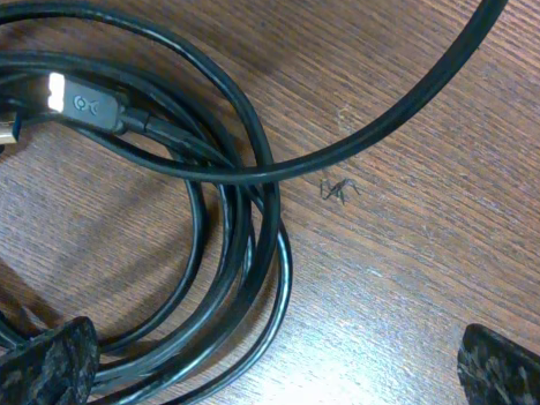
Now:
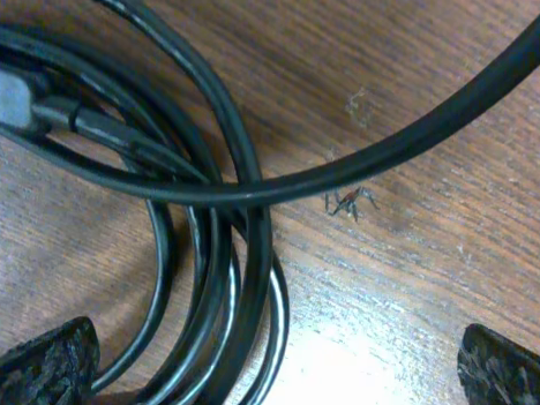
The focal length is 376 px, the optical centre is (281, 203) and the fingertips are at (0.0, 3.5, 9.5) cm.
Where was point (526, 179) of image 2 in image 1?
[472, 173]
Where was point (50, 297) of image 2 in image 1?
[110, 261]
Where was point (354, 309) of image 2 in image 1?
[343, 274]
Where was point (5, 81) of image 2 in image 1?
[102, 98]
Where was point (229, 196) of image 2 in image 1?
[248, 176]
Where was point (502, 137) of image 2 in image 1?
[453, 141]
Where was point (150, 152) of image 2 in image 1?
[196, 147]
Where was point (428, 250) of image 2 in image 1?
[399, 228]
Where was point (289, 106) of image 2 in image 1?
[293, 117]
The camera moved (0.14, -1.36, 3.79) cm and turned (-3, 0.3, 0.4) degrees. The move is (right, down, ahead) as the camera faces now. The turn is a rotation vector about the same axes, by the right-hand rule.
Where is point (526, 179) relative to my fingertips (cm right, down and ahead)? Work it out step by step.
In image 1: (472, 173)
Lens distortion: small
With the camera's turn undone = (472, 173) rotated by (3, -0.3, -0.4) degrees = (470, 152)
Shift in x = 470 − 526 = -56 px
Pixels from centre = 470 − 281 = 189 px
Depth = (focal length × move right − pixels from centre × move ahead) ÷ shift = (376 × 0.14 − 189 × 3.79) ÷ (-56) = (52.64 − 716.31) ÷ (-56) = -663.67 ÷ (-56) = 11.9 cm
Right of the camera = (x − centre x) × depth ÷ focal length = (526 − 281) × 11.9 ÷ 376 = 7.8 cm
Down from the camera = (y − centre y) × depth ÷ focal length = (179 − 203) × 11.9 ÷ 376 = -0.8 cm
Offset = (right, down, depth) − fingertips = (7.8, -0.8, 11.9) − (0.0, 3.5, 9.5) = (7.8, -4.3, 2.4) cm
If I closed now, would that point be between the fingertips? no
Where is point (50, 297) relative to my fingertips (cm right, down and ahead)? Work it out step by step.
In image 1: (110, 261)
Lens distortion: small
With the camera's turn undone = (110, 261) rotated by (3, -0.3, -0.4) degrees = (109, 242)
Shift in x = 109 − 50 = 59 px
Pixels from centre = 109 − 281 = -172 px
Depth = (focal length × move right − pixels from centre × move ahead) ÷ shift = (376 × 0.14 − (-172) × 3.79) ÷ 59 = (52.64 − (-651.88)) ÷ 59 = 704.52 ÷ 59 = 11.9 cm
Right of the camera = (x − centre x) × depth ÷ focal length = (50 − 281) × 11.9 ÷ 376 = -7.3 cm
Down from the camera = (y − centre y) × depth ÷ focal length = (297 − 203) × 11.9 ÷ 376 = 3.0 cm
Offset = (right, down, depth) − fingertips = (-7.3, 3.0, 11.9) − (0.0, 3.5, 9.5) = (-7.3, -0.5, 2.4) cm
If I closed now, would that point be between the fingertips? no
